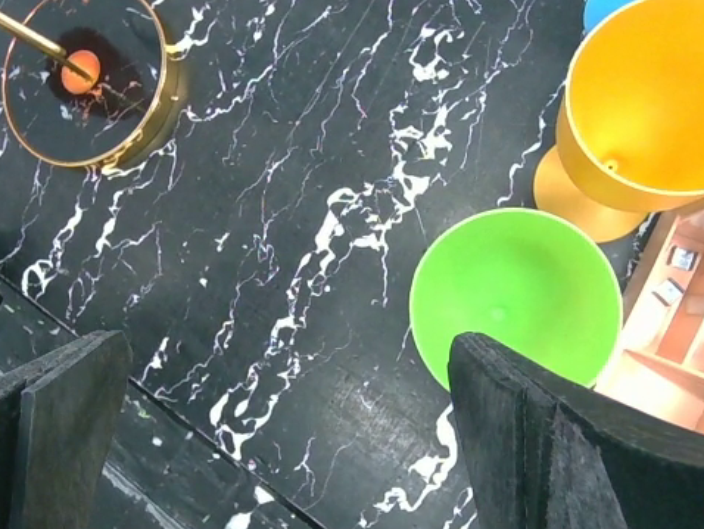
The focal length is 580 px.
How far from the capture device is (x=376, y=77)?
42.8cm

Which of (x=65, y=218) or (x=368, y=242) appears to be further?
(x=65, y=218)

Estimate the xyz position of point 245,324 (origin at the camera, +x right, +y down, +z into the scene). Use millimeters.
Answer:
(-81, 45, 431)

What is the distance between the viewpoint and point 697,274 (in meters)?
0.36

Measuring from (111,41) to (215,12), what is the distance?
88mm

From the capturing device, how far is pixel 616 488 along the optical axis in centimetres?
7.4

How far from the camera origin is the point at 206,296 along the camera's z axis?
439 millimetres

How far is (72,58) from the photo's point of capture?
457 millimetres

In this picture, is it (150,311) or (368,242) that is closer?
(368,242)

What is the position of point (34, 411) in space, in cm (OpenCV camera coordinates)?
(-5.5, 2.5, 9.5)

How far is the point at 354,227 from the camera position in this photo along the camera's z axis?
1.381ft

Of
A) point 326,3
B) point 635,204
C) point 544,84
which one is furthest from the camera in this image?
point 326,3

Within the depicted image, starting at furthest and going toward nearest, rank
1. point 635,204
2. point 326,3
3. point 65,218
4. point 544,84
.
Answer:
point 65,218 → point 326,3 → point 544,84 → point 635,204

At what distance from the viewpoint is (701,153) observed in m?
0.28

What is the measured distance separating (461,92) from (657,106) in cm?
14.7

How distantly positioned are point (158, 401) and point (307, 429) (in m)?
0.12

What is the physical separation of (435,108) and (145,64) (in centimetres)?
22.8

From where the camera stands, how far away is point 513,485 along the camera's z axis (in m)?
0.11

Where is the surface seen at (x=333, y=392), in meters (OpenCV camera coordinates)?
(-0.014, 0.092, 0.413)

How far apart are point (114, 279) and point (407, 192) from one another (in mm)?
242

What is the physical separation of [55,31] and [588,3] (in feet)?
1.35

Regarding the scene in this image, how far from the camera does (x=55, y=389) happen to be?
0.340ft
